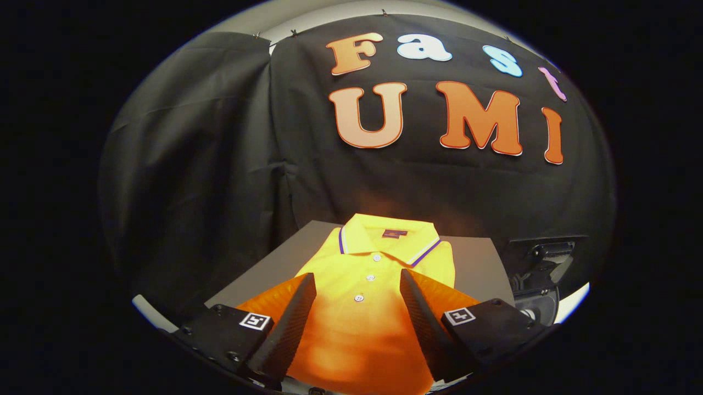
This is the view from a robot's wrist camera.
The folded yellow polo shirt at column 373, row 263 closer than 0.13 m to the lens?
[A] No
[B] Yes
A
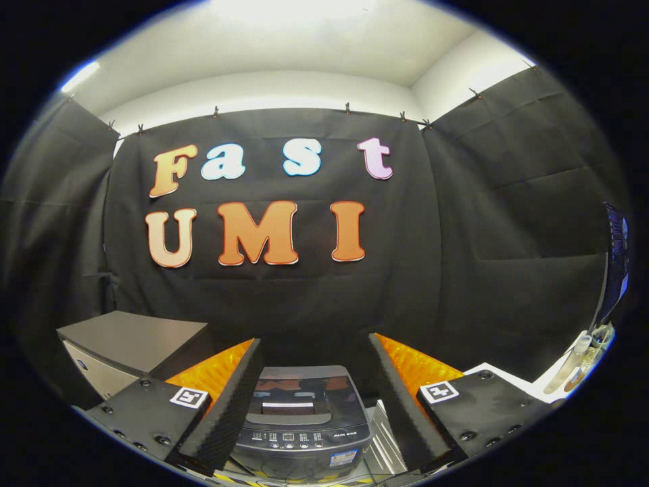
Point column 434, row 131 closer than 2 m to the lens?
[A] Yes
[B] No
A
